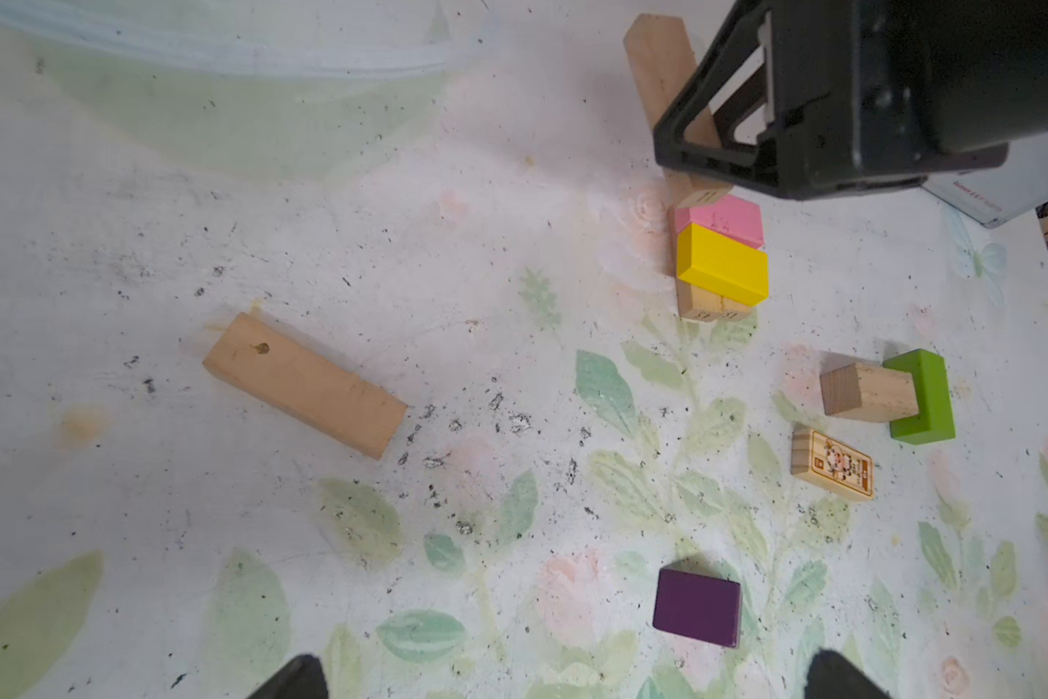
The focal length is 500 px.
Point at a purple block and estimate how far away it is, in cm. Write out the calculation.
Position in the image: (697, 601)
Opposite edges: (656, 599), (739, 615)
Apparent size = sqrt((739 - 656)^2 + (615 - 599)^2) = 85 px
Actual size ≈ 4.2 cm
Distance from the camera = focal length * actual size / apparent size = 500 * 4.2 / 85 = 24.7 cm
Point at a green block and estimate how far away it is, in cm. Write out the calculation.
Position in the image: (931, 427)
Opposite edges: (910, 352), (924, 443)
Apparent size = sqrt((924 - 910)^2 + (443 - 352)^2) = 92 px
Actual size ≈ 6.5 cm
Distance from the camera = focal length * actual size / apparent size = 500 * 6.5 / 92 = 35.3 cm
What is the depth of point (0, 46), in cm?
20.2
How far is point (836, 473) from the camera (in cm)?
32.3
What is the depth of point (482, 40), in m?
0.306
